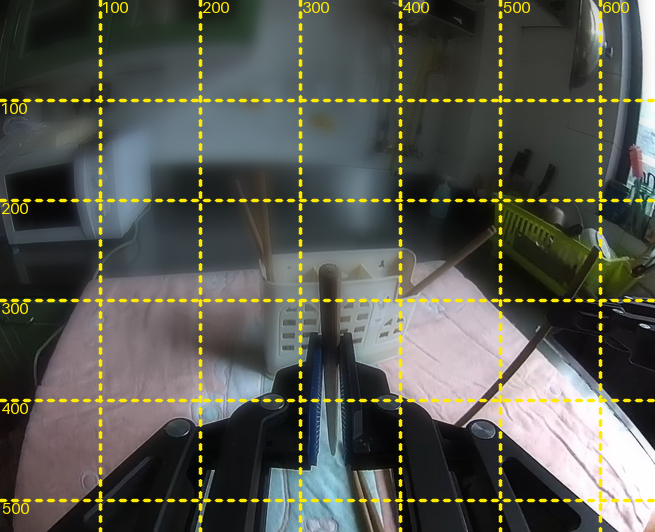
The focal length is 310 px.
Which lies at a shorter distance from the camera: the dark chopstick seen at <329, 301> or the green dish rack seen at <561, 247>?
the dark chopstick
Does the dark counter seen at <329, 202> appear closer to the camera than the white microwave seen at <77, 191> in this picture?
no
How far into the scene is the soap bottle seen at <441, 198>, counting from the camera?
approximately 106.4 cm
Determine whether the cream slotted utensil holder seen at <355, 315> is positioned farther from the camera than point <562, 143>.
no
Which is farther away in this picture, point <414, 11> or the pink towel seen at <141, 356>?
point <414, 11>
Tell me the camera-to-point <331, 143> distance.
approximately 103.9 cm
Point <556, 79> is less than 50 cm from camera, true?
no
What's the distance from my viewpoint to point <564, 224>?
approximately 69.5 cm
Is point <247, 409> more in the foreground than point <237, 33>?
yes
